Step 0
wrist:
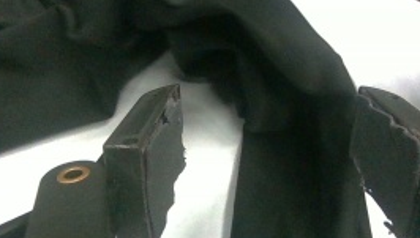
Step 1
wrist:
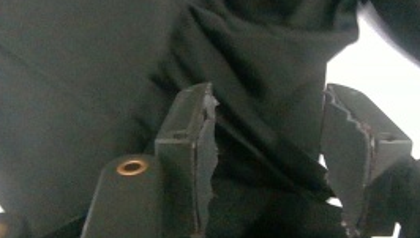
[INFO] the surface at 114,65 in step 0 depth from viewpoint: 20.2 cm.
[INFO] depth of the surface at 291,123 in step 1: 13.1 cm.
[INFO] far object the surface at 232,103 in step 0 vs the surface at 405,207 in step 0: The surface at 232,103 in step 0.
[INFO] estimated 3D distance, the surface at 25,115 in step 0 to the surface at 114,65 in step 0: 5.2 cm.
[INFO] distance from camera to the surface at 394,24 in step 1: 15.4 cm.
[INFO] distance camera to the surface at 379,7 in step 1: 15.7 cm.
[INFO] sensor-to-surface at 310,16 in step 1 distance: 15.2 cm.
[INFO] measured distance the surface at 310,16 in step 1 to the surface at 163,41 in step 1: 6.7 cm.
